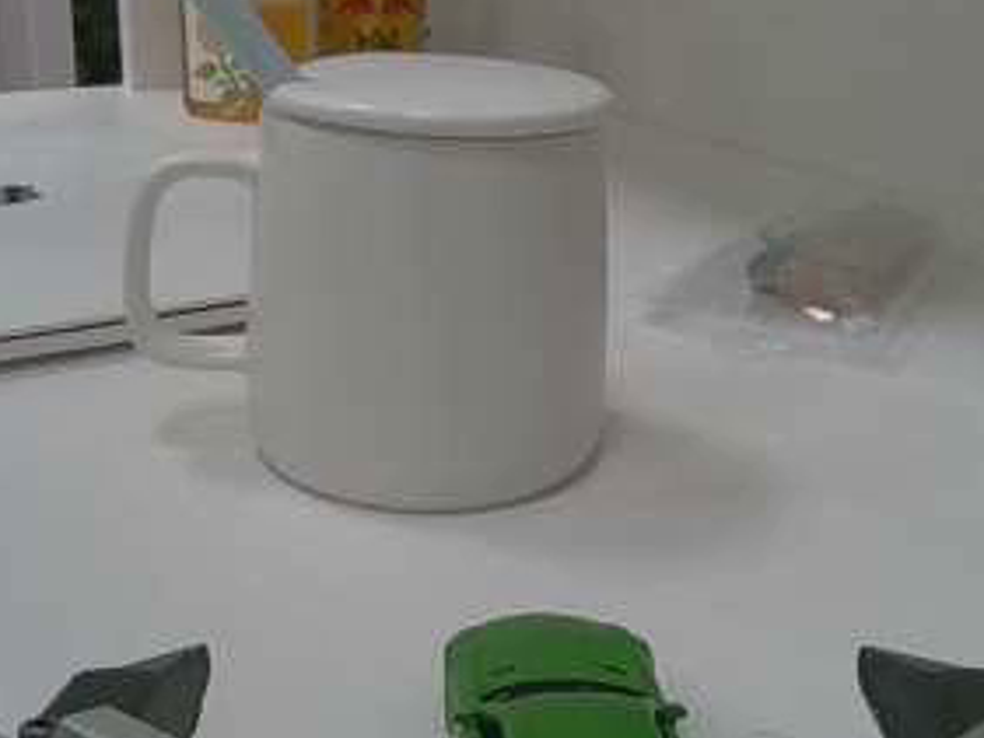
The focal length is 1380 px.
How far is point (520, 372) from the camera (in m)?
0.32
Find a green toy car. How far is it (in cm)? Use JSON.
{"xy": [551, 697], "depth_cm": 22.2}
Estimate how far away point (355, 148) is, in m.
0.30
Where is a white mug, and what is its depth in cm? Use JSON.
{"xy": [421, 348], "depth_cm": 31.2}
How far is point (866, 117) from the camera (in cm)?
65.7
